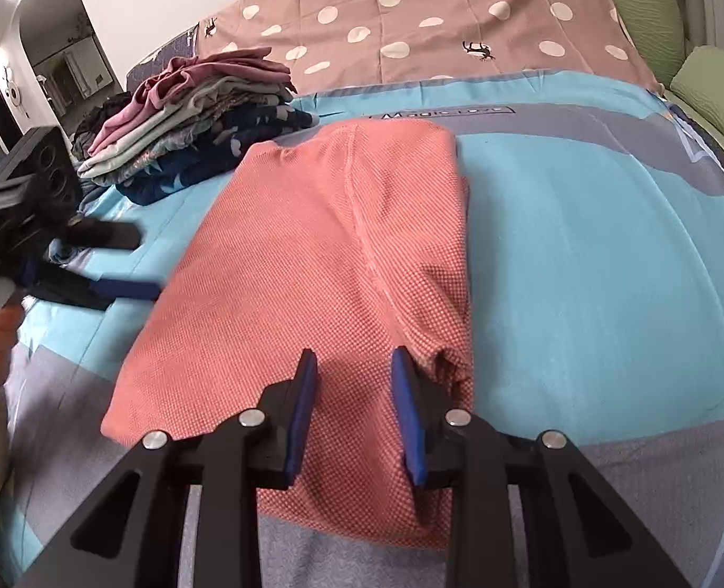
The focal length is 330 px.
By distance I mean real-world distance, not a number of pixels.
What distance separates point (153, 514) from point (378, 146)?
192mm

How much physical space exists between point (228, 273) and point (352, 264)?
0.068 metres

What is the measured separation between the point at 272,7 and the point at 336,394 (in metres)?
1.175

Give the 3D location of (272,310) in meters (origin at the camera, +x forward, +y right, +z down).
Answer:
(0.141, -0.040, 0.008)

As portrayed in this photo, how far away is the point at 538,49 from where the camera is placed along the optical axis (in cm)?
49.8

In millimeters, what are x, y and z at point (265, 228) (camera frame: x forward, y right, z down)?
(181, -57, -38)

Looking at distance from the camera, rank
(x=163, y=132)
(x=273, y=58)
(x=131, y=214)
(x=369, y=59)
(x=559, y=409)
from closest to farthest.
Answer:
1. (x=559, y=409)
2. (x=163, y=132)
3. (x=131, y=214)
4. (x=369, y=59)
5. (x=273, y=58)

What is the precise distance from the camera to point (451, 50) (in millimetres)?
555

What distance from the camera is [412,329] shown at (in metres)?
0.109

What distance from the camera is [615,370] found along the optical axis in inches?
4.12

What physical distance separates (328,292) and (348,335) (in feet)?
0.080

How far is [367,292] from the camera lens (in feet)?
0.445

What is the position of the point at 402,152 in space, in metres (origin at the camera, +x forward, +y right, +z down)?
(0.165, 0.023, -0.077)

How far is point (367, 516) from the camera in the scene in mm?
83

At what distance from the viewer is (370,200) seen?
15.5 cm

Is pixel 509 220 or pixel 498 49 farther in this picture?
pixel 498 49

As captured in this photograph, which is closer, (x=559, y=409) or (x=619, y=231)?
(x=559, y=409)

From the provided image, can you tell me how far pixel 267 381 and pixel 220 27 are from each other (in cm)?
127.5

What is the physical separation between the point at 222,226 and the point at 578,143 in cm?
29.6

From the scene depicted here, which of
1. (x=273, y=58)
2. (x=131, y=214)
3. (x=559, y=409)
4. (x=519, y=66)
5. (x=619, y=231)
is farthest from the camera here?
(x=273, y=58)

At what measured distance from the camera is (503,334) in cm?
13.2

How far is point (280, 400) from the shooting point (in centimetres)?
8.5
